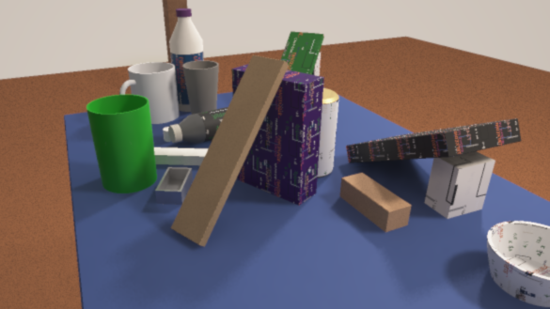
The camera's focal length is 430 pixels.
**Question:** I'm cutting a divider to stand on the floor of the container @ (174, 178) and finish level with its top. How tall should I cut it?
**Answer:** 1.8 centimeters.

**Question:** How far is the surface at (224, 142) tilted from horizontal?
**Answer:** 49 degrees.

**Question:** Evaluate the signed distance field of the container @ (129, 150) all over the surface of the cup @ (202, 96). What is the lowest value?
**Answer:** 19.5 centimeters.

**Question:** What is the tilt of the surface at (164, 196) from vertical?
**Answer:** 0 degrees.

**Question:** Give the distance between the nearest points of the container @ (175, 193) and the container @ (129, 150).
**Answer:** 1.9 centimeters.

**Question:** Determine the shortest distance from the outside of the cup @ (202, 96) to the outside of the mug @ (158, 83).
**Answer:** 2.0 centimeters.

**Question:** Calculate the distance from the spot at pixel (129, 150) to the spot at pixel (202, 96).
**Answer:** 27.5 centimeters.

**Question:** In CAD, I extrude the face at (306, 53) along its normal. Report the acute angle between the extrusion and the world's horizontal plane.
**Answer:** 48 degrees.

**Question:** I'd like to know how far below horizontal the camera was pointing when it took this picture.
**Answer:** 26 degrees.

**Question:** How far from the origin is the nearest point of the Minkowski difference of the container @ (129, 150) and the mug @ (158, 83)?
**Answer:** 17.3 centimeters.

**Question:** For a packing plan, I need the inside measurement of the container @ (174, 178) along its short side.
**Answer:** 2.9 centimeters.

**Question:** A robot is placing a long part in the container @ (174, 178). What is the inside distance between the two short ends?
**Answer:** 6.2 centimeters.

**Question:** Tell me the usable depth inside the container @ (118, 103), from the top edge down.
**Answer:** 11.5 centimeters.

